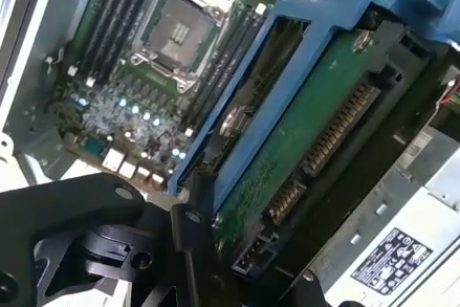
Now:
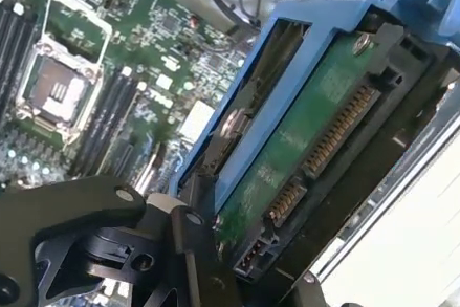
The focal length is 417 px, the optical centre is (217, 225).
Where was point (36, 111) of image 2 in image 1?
[153, 55]
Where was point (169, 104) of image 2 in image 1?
hidden
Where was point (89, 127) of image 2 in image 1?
[207, 73]
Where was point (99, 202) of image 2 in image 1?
on the gripper
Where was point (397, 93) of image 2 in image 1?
moved
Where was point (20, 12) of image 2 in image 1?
out of view
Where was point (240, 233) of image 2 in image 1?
moved
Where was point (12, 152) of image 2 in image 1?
[123, 101]
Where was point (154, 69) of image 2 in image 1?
hidden
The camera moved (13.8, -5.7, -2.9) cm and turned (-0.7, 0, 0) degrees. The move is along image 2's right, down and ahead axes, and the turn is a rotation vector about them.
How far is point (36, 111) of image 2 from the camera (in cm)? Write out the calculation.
Match in image 1: (153, 55)
Lens distortion: small
Corrected for the turn = (153, 55) rotated by (0.7, 0, 0) degrees = (153, 49)
Parallax in x = 153 - 36 = 117 px
Pixels from centre = 153 - 217 = -64 px
Depth = (focal length * move right - pixels from centre * move ahead) / parallax = (417 * 13.8 - (-64) * (-2.9)) / 117 = (5754.6 - 185.6) / 117 = 5569 / 117 = 47.6 cm
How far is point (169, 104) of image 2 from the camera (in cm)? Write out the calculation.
Match in image 1: hidden, so can't triangulate
Estimated depth: about 46.9 cm
